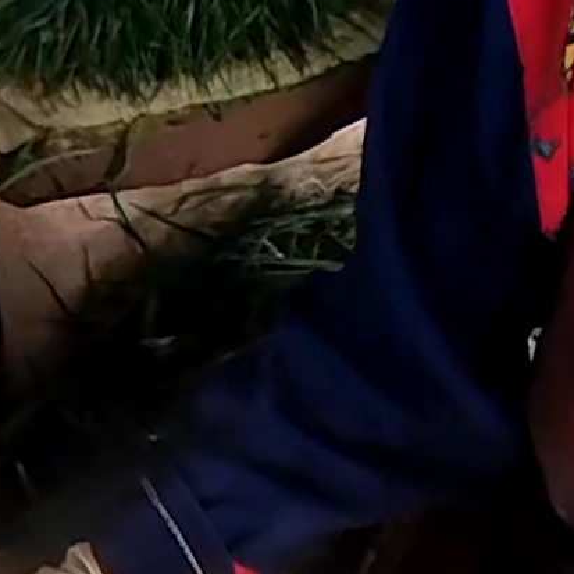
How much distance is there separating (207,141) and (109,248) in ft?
1.02

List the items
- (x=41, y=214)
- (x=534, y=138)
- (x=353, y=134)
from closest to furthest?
(x=534, y=138) < (x=41, y=214) < (x=353, y=134)

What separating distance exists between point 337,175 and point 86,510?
2.283 ft

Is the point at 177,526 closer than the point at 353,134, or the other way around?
the point at 177,526

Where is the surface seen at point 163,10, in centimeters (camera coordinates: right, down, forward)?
(-25.3, -56.4, 162.0)

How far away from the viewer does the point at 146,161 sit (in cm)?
135.5

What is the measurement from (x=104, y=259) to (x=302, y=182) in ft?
1.06

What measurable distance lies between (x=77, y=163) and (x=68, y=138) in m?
0.07

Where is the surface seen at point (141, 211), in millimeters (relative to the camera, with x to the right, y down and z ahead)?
(-228, -117, 1243)

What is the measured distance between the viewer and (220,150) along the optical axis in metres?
1.37

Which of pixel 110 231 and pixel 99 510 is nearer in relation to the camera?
pixel 99 510

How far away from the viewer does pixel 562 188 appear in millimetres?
266

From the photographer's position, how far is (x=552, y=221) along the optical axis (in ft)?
0.92

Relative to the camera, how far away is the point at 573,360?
0.939 feet

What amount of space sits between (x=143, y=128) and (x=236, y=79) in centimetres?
20.4

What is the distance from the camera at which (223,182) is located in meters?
1.30

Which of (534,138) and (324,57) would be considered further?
(324,57)

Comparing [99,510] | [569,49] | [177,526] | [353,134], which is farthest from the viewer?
[353,134]

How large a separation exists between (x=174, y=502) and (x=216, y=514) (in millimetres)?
20

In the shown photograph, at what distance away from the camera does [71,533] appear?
0.73 metres

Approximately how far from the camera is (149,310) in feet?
3.34

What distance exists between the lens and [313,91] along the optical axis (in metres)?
1.47

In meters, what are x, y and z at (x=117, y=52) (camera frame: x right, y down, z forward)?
(-0.332, -0.460, 1.552)
